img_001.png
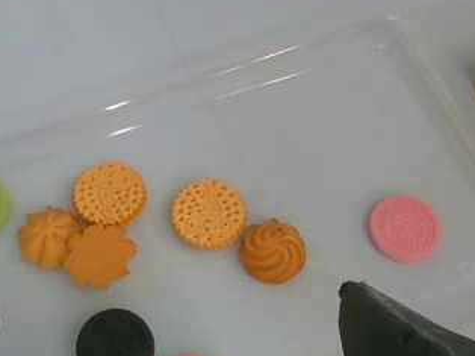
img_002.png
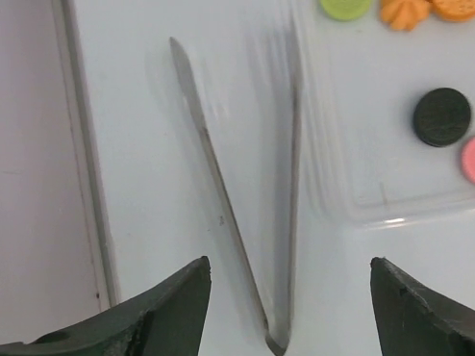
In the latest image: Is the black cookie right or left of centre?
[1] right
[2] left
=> [1] right
